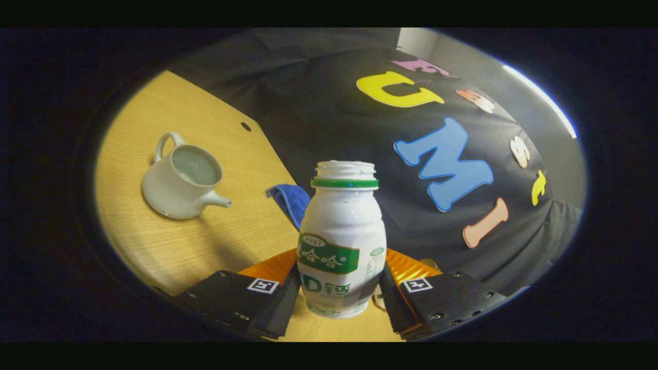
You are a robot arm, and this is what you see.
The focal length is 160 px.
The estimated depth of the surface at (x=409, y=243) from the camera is 0.483 m.
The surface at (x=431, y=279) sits 0.065 m from the camera.
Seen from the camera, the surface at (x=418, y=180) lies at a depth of 0.472 m.
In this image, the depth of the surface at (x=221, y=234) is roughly 0.158 m.
